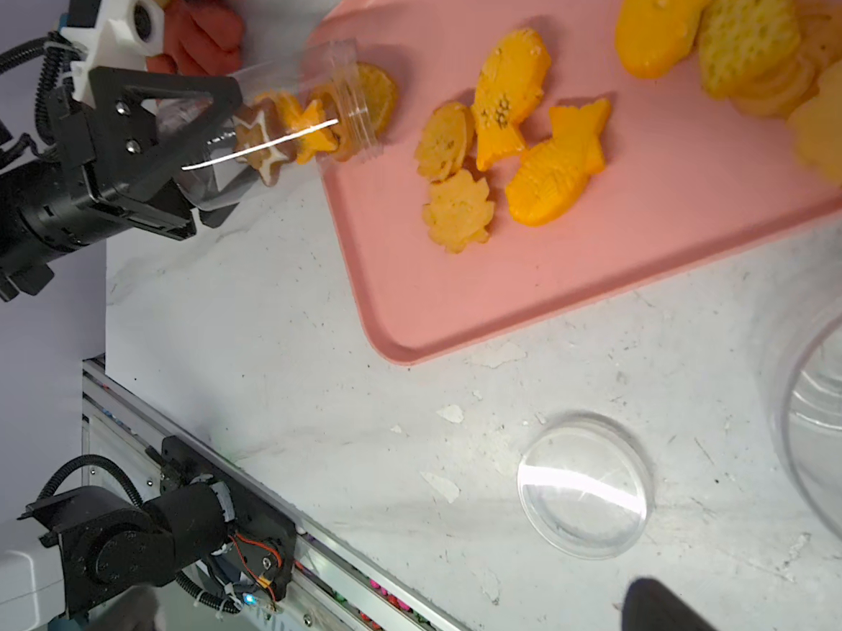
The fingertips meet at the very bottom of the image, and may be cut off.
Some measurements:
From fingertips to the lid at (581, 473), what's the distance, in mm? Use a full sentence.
The gap from the gripper tips to the lid at (581, 473) is around 196 millimetres.
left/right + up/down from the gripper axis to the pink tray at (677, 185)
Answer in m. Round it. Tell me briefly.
It's 0.13 metres right and 0.05 metres up.
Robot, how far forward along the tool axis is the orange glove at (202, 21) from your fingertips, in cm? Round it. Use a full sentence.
Depth-wise, along the approach, the orange glove at (202, 21) lies in front of the fingers by 39 centimetres.
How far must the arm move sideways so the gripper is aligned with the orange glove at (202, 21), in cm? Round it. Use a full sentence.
To line the gripper up with the orange glove at (202, 21), it needs to move 15 centimetres left.
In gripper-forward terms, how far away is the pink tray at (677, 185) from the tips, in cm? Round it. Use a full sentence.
Counting only the direction the gripper points, the pink tray at (677, 185) is ahead of the jaw tips by 16 centimetres.
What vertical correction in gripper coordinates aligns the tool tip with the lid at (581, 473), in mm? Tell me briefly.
Go 92 millimetres down.
